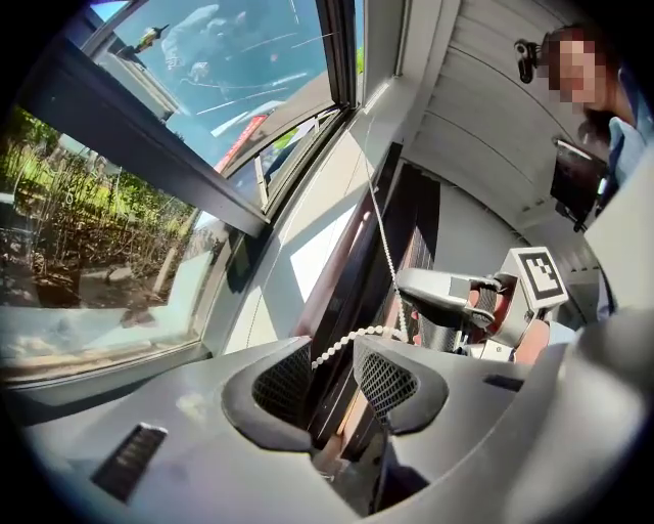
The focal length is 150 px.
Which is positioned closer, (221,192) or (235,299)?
(221,192)

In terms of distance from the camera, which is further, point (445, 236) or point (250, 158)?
point (445, 236)

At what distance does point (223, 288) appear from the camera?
1.910 ft

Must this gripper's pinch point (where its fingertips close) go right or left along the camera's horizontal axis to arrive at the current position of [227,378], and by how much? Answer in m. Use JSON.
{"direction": "left", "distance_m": 0.047}

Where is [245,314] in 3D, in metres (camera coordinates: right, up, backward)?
(-0.349, -0.223, -0.579)

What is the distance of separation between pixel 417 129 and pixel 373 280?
1.936 meters

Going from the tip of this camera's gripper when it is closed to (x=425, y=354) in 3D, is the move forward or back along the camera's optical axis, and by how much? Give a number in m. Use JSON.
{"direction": "back", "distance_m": 0.051}

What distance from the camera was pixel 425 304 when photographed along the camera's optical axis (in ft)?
0.478

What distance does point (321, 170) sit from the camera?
637 mm

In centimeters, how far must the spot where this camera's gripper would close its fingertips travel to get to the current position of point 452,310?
11.0

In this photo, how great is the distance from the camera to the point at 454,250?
1.623m

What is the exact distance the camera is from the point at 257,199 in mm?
604

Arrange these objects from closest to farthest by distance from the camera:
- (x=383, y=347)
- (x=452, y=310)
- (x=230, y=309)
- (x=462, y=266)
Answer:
(x=383, y=347) → (x=452, y=310) → (x=230, y=309) → (x=462, y=266)

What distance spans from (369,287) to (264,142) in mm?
867

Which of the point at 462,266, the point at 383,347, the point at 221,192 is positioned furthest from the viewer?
the point at 462,266

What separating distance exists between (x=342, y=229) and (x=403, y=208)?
409 mm

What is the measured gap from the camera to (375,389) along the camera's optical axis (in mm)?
73

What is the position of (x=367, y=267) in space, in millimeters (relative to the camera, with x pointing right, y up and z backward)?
(169, -29, -675)

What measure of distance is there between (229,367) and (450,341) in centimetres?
21.4

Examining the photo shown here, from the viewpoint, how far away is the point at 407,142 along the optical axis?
1491 millimetres

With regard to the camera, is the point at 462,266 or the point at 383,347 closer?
the point at 383,347

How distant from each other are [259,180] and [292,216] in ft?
0.765

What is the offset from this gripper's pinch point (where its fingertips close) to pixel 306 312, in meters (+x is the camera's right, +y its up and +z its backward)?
(-0.096, -0.139, -0.448)

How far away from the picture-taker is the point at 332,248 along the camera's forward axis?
58.2cm

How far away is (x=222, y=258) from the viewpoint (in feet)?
2.005

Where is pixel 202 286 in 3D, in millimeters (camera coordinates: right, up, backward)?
(-593, -116, -601)

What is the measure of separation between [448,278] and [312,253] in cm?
49.9
